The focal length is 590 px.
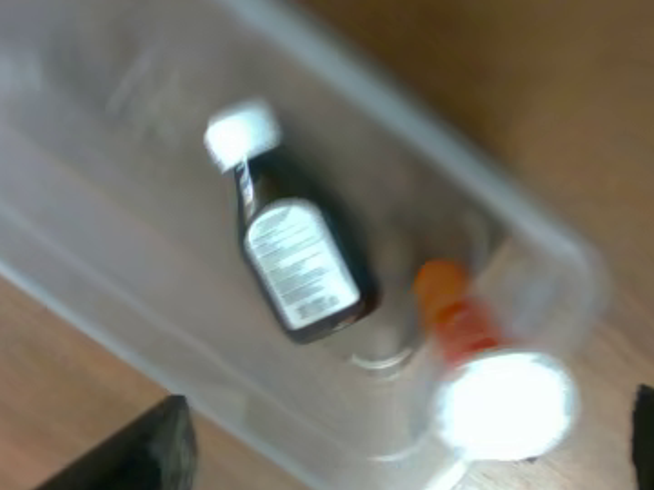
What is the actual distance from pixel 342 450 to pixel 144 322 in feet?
0.416

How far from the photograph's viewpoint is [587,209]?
0.294 metres

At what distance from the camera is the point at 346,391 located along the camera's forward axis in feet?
1.057

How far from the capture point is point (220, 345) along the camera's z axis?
0.323m

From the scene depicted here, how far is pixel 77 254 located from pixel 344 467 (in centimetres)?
18.1

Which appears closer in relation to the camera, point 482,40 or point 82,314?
point 482,40

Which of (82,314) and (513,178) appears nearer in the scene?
(513,178)

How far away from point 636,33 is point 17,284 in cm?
34.4

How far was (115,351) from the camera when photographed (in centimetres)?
32.8

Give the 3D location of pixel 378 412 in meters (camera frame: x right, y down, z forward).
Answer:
(0.029, 0.091, 0.323)

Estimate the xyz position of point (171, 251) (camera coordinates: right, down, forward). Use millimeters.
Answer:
(-79, 3, 315)

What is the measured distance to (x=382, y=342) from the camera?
31.5cm

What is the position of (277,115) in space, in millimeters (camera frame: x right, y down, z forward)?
(-24, -66, 298)

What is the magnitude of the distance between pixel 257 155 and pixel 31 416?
0.195m

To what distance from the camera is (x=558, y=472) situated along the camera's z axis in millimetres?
322

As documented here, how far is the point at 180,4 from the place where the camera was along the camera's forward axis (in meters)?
0.292

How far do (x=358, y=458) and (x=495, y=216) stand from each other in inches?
5.95

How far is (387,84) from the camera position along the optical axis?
0.291m

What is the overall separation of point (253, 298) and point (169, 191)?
0.228ft

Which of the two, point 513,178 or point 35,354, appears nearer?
point 513,178

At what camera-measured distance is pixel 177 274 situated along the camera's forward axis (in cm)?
31.8
